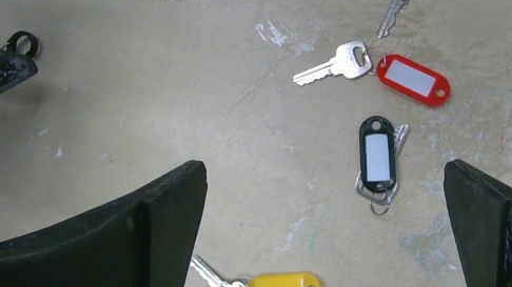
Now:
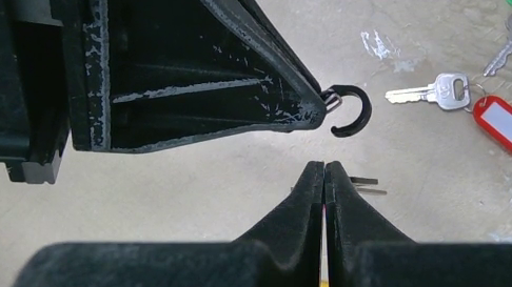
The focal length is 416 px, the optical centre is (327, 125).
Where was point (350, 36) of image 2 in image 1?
[245, 31]
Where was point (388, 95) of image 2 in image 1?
[295, 78]
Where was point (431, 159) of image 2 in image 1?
[350, 128]
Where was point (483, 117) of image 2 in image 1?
[387, 76]
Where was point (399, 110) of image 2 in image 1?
[310, 91]
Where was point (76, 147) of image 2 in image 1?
moved
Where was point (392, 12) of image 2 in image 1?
out of view
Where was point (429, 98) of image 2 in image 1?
[334, 71]
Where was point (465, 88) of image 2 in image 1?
[364, 54]
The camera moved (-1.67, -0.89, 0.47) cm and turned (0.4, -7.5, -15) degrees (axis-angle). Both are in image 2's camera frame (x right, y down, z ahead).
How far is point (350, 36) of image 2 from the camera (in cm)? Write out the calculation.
Same point in image 1: (245, 31)
Lens distortion: small
Corrected for the turn = (245, 31) rotated by (-0.4, 7.5, 15) degrees = (326, 25)
Disparity in x = 326 - 350 = -24 px
Pixels from centre = 326 - 327 = -1 px
Depth = (focal length × move right - pixels from centre × move ahead) / disparity = (416 × (-1.67) - (-1) × 0.47) / (-24) = (-694.72 - (-0.47)) / (-24) = -694.25 / (-24) = 28.9 cm
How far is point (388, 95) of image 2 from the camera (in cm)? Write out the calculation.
Same point in image 1: (295, 78)
Lens distortion: small
Corrected for the turn = (295, 78) rotated by (-0.4, 7.5, 15) degrees = (362, 81)
Disparity in x = 362 - 388 = -26 px
Pixels from centre = 362 - 327 = 35 px
Depth = (focal length × move right - pixels from centre × move ahead) / disparity = (416 × (-1.67) - 35 × 0.47) / (-26) = (-694.72 - 16.45) / (-26) = -711.17 / (-26) = 27.4 cm
